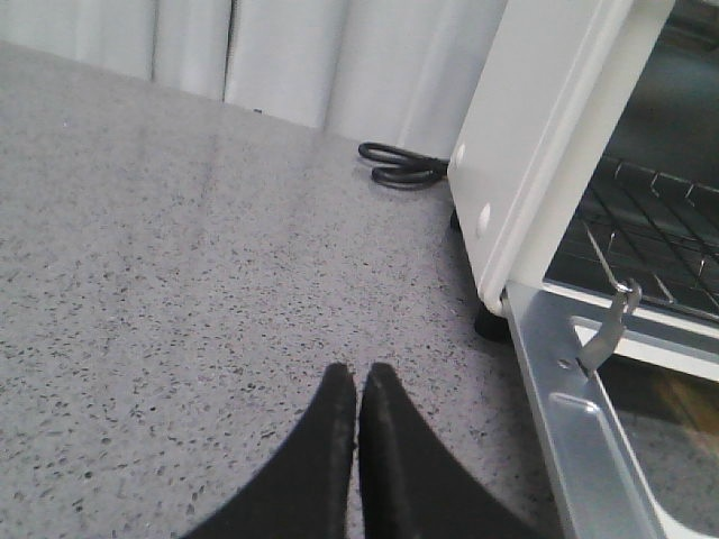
| real distance pixel column 594, row 421 to pixel column 379, row 116 | 44.4 cm |
| deeper object, pixel column 594, row 421 vs pixel column 353, row 314 | pixel column 353, row 314 |
| depth order pixel column 433, row 322 vs pixel column 379, row 116 - farther | pixel column 379, row 116 |
| far object pixel column 513, row 373 vs pixel column 272, row 472 | pixel column 513, row 373 |
